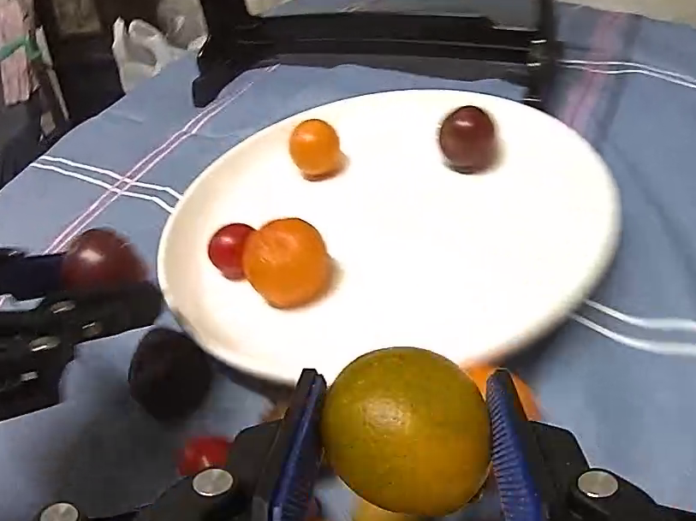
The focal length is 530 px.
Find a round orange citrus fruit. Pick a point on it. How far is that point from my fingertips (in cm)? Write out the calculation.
Where the fingertips would meet: at (411, 395), depth: about 12.9 cm
Round orange citrus fruit: at (287, 264), depth: about 25.7 cm
Forward = object depth - fingertip depth = 25.7 - 12.9 = 12.8 cm
Right of the fingertips: about -6.0 cm
Down from the fingertips: about -2.9 cm
Distance = sqrt(forward^2 + right^2 + down^2) = sqrt(12.8^2 + (-6.0)^2 + (-2.9)^2) = 14.4 cm
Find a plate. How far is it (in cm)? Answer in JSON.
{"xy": [468, 268], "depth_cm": 27.8}
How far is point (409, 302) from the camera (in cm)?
26.5
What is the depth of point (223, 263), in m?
0.280
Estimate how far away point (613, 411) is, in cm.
20.9
